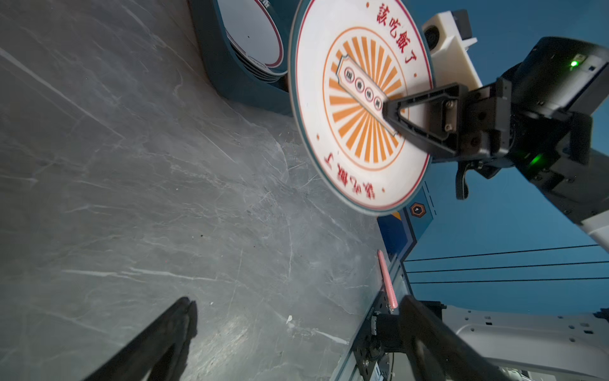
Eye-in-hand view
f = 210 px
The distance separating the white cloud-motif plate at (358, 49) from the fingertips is 18.2cm.
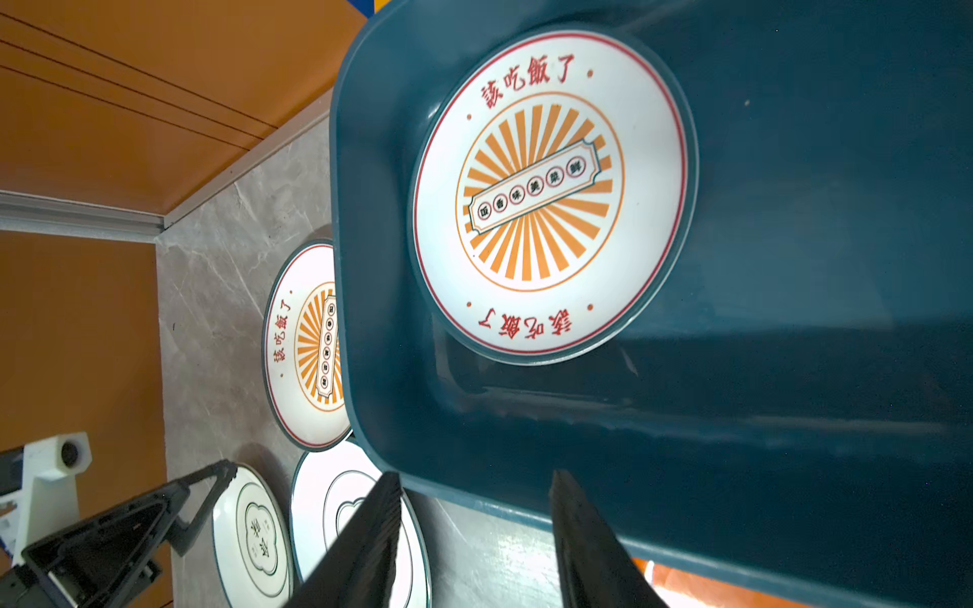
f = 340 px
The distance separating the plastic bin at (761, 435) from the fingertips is 14.0cm.
